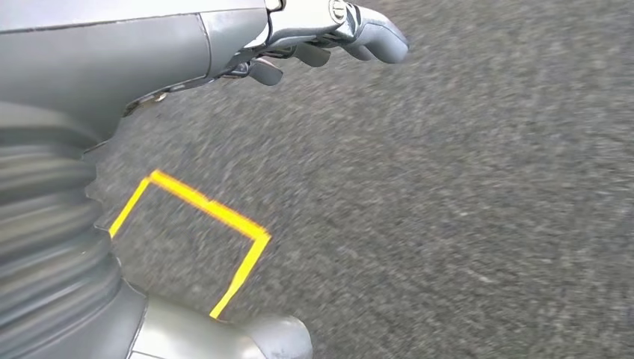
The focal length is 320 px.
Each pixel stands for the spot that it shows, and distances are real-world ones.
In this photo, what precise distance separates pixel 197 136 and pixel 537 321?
85.6 centimetres

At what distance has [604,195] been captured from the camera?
1.612 feet

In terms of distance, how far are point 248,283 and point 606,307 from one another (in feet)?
1.89

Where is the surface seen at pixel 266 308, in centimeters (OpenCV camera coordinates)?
(-10.0, 23.9, 60.9)

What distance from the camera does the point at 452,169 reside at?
59.8 cm

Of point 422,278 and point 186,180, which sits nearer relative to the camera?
point 422,278

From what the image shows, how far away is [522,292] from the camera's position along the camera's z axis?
0.48m

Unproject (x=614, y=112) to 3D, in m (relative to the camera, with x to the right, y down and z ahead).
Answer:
(0.498, -0.118, 0.538)

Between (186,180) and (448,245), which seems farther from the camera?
(186,180)

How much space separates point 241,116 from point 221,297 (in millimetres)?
466

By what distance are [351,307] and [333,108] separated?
1.451 feet

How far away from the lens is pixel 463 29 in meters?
0.73

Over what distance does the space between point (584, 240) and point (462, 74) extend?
387mm

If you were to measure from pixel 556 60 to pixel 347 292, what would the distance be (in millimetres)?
595

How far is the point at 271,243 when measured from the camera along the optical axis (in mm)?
667

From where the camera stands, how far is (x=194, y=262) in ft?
2.35

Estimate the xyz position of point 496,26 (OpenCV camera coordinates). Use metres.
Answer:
(0.389, -0.342, 0.700)

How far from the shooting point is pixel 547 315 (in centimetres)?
45.3

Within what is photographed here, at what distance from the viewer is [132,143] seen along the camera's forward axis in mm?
997

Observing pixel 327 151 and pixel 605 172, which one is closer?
pixel 605 172

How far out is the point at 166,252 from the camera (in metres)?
0.76
